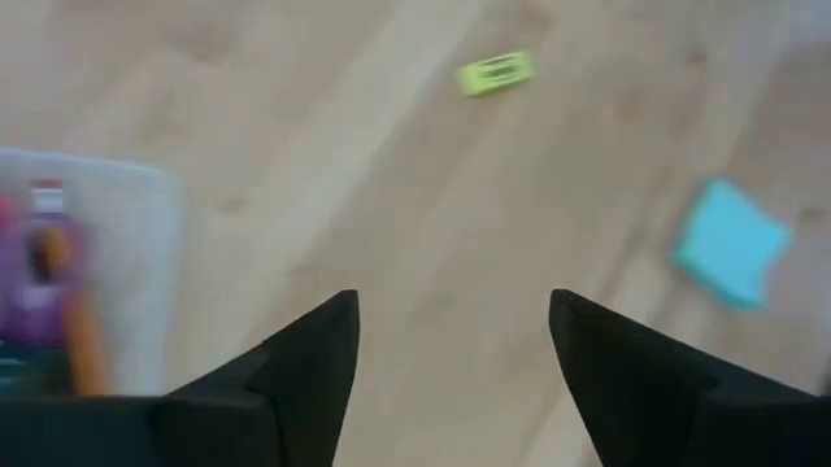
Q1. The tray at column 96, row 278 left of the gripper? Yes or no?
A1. Yes

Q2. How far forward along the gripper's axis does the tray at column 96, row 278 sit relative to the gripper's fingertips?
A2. Estimated 4.0 inches.

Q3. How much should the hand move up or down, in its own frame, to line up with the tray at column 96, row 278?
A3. The gripper should go 1.6 inches down.

